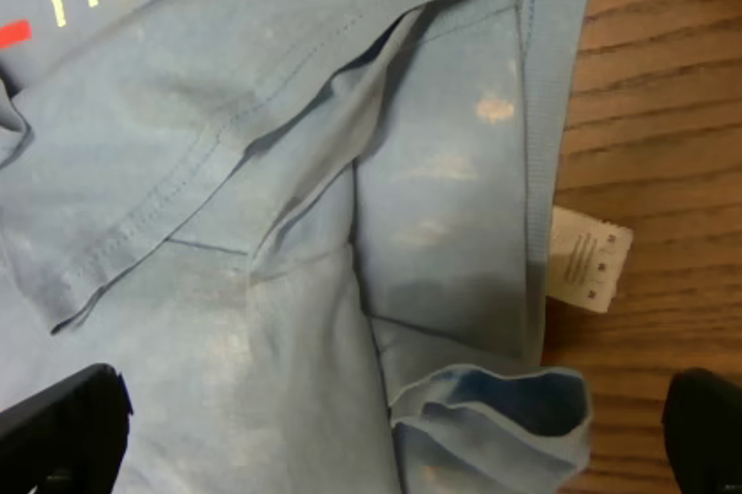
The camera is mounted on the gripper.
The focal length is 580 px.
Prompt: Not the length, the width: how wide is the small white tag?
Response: 2.1 centimetres

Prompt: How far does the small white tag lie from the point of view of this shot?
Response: 17.0 centimetres

